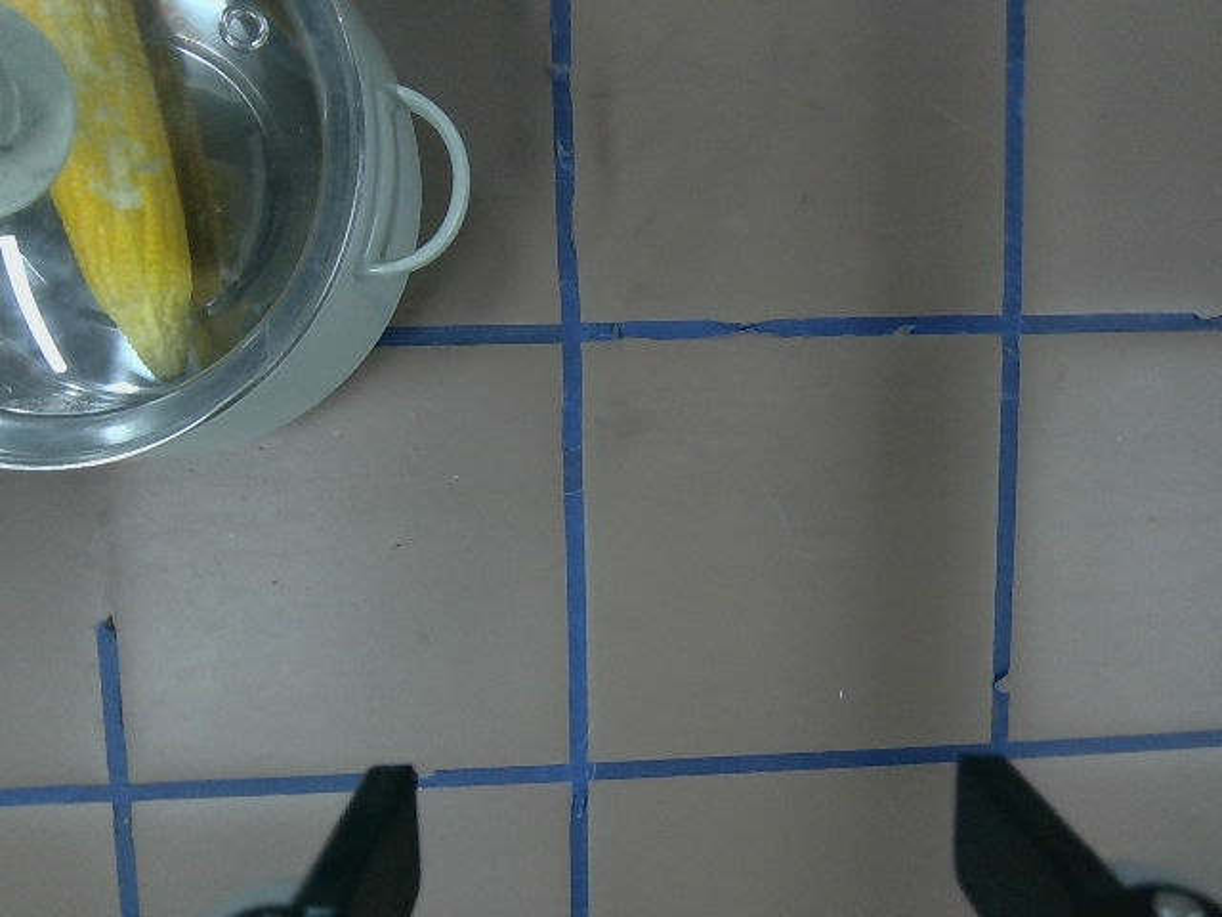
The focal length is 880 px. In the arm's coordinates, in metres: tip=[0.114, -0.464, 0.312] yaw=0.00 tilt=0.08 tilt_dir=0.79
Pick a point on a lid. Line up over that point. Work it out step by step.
Lid: pixel (180, 180)
Where the gripper would land: (609, 546)
Error right in the picture ≈ -0.187 m
Error up in the picture ≈ 0.173 m
Picture right, in the arm's axes = (cos(yaw), sin(yaw)) = (cos(0.00), sin(0.00)) = (1.000, 0.000)
Picture up, in the arm's axes = (-sin(yaw), cos(yaw)) = (0.000, 1.000)
Move = error right × picture right + error up × picture up = -0.187 × (1.000, 0.000) + 0.173 × (0.000, 1.000) = (-0.187, 0.173) m
Goal = tip + move = (0.114, -0.464) + (-0.187, 0.173) = (-0.073, -0.291) m
Length of the move = √((-0.187)² + 0.173²) = 0.255 m
Lined up before the move (within 0.02 m)? 0.255 ≥ 0.02, so no
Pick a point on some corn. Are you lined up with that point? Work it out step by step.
Corn: pixel (117, 190)
Where the gripper would land: (609, 546)
Error right in the picture ≈ -0.199 m
Error up in the picture ≈ 0.161 m
Picture right, in the arm's axes = (cos(yaw), sin(yaw)) = (cos(0.00), sin(0.00)) = (1.000, 0.000)
Picture up, in the arm's axes = (-sin(yaw), cos(yaw)) = (0.000, 1.000)
Move = error right × picture right + error up × picture up = -0.199 × (1.000, 0.000) + 0.161 × (0.000, 1.000) = (-0.199, 0.161) m
Goal = tip + move = (0.114, -0.464) + (-0.199, 0.161) = (-0.085, -0.303) m
Length of the move = √((-0.199)² + 0.161²) = 0.256 m
Lined up (within 0.02 m)? 0.256 ≥ 0.02, so no
